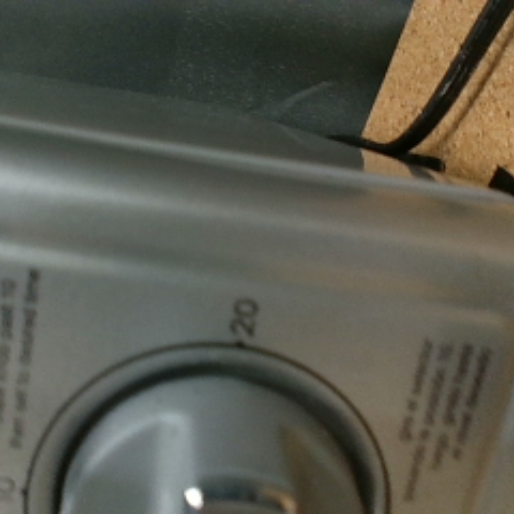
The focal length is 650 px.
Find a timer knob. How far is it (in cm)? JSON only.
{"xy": [206, 444], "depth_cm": 6.5}
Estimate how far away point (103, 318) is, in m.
0.072
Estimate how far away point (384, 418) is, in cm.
7.6
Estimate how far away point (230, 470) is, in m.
0.061
